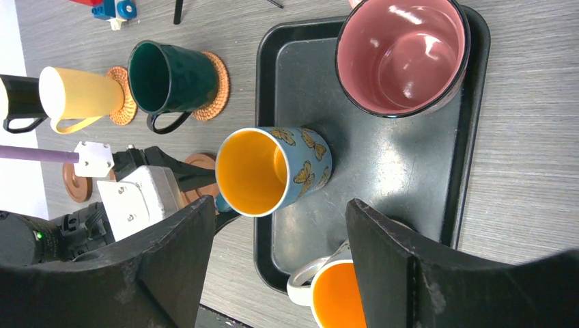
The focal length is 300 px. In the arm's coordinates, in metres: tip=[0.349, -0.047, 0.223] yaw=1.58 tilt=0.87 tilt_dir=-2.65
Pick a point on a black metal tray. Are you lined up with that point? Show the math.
Black metal tray: at (403, 157)
Where the gripper would land, going straight down: (373, 162)
Gap right in the image ≈ 0.031 m
Gap up in the image ≈ 0.008 m
Image right, in the arm's axes = (cos(yaw), sin(yaw)) = (cos(1.58), sin(1.58)) = (-0.009, 1.000)
Image up, in the arm's axes = (-sin(yaw), cos(yaw)) = (-1.000, -0.009)
Move = gap right * image right + gap up * image up = 0.031 * (-0.009, 1.000) + 0.008 * (-1.000, -0.009) = (-0.008, 0.031) m
New position = tip + move = (0.349, -0.047) + (-0.008, 0.031) = (0.341, -0.016) m
Length of the move = sqrt((-0.008)^2 + 0.031^2) = 0.032 m
Lined up (within 0.02 m)? 0.032 >= 0.02, so no
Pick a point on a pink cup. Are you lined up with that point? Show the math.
Pink cup: at (403, 48)
Where the gripper would land, going straight down: (373, 162)
Gap right in the image ≈ 0.029 m
Gap up in the image ≈ 0.119 m
Image right, in the arm's axes = (cos(yaw), sin(yaw)) = (cos(1.58), sin(1.58)) = (-0.009, 1.000)
Image up, in the arm's axes = (-sin(yaw), cos(yaw)) = (-1.000, -0.009)
Move = gap right * image right + gap up * image up = 0.029 * (-0.009, 1.000) + 0.119 * (-1.000, -0.009) = (-0.119, 0.028) m
New position = tip + move = (0.349, -0.047) + (-0.119, 0.028) = (0.230, -0.019) m
Length of the move = sqrt((-0.119)^2 + 0.028^2) = 0.122 m
Lined up (within 0.02 m)? 0.122 >= 0.02, so no
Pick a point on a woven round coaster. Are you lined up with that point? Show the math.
Woven round coaster: at (209, 109)
Where the gripper would land, going straight down: (373, 162)
Gap right in the image ≈ -0.239 m
Gap up in the image ≈ 0.068 m
Image right, in the arm's axes = (cos(yaw), sin(yaw)) = (cos(1.58), sin(1.58)) = (-0.009, 1.000)
Image up, in the arm's axes = (-sin(yaw), cos(yaw)) = (-1.000, -0.009)
Move = gap right * image right + gap up * image up = -0.239 * (-0.009, 1.000) + 0.068 * (-1.000, -0.009) = (-0.066, -0.240) m
New position = tip + move = (0.349, -0.047) + (-0.066, -0.240) = (0.283, -0.287) m
Length of the move = sqrt((-0.066)^2 + (-0.240)^2) = 0.249 m
Lined up (within 0.02 m)? 0.249 >= 0.02, so no
